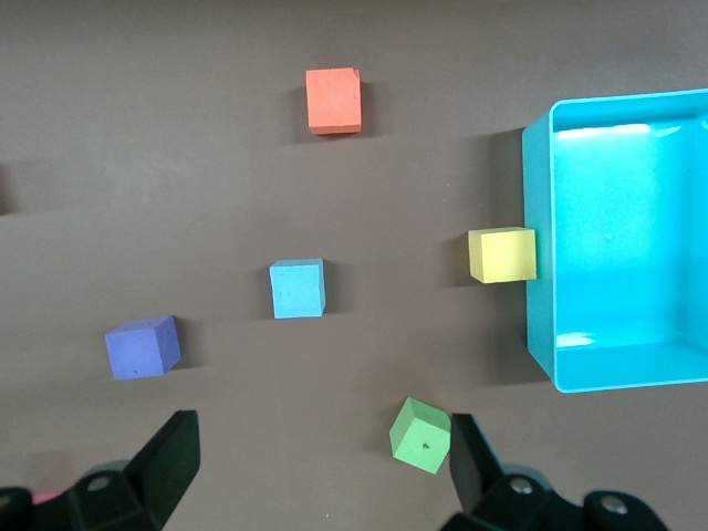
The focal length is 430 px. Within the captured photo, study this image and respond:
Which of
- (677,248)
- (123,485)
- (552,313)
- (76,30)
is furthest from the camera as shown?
(677,248)

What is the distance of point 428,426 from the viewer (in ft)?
1.764

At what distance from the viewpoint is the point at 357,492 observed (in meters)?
0.617

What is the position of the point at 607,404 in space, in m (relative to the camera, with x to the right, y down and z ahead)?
(0.355, 0.194, 0.600)

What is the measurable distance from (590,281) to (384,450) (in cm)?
36.7

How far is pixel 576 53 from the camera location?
0.527m

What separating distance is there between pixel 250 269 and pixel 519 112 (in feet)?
1.309

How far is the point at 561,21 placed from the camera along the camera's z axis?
0.521 metres

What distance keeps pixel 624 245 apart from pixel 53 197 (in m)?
0.748

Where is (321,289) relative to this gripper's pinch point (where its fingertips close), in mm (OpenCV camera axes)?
(-32, -33, 358)

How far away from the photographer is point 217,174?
545 mm

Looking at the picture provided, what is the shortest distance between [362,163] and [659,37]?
399mm

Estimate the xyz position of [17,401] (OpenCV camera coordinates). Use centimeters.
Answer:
(-47.2, 18.6, 59.0)

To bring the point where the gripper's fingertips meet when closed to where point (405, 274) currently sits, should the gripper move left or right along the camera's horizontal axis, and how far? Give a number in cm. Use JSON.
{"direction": "right", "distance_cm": 7.5}

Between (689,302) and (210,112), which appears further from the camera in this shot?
(689,302)

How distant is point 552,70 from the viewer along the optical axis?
53.0 cm

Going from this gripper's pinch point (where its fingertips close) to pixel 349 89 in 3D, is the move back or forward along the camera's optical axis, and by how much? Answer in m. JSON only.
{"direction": "forward", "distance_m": 0.311}

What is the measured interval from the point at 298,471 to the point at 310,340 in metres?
0.198

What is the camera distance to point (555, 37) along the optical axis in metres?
0.524

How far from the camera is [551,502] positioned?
10.1 cm

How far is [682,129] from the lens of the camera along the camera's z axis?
0.541 meters

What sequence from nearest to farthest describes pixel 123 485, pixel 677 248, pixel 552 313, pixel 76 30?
pixel 123 485 → pixel 552 313 → pixel 76 30 → pixel 677 248

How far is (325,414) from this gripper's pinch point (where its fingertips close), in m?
0.459

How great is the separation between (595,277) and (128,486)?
0.598 m

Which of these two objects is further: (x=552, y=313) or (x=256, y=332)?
(x=256, y=332)

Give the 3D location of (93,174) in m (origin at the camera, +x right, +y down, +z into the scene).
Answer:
(-0.336, -0.119, 0.542)

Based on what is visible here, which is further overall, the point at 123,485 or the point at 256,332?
the point at 256,332
